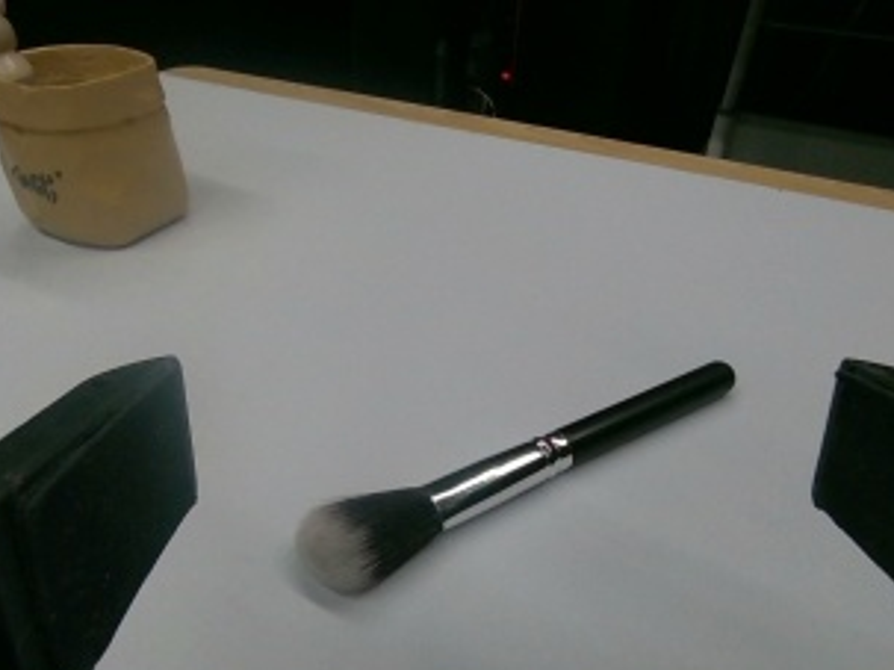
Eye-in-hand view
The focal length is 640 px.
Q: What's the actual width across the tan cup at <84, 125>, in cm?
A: 7.7
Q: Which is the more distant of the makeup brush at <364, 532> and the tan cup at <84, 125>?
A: tan cup
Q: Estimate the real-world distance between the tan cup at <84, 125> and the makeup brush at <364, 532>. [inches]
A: 9.0
